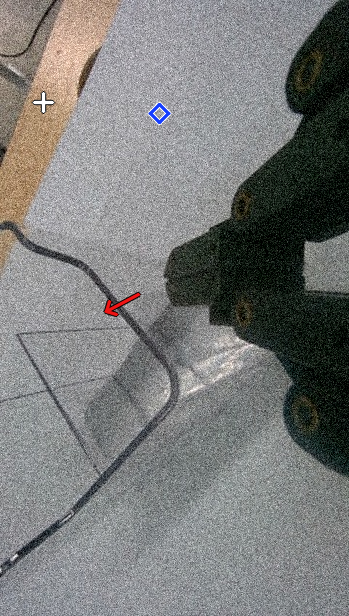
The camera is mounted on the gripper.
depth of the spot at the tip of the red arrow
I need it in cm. 19.9 centimeters.
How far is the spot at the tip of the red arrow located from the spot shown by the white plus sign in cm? 20.2 centimeters.
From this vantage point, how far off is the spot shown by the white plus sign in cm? 26.7 centimeters.
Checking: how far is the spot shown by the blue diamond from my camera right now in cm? 17.8 centimeters.
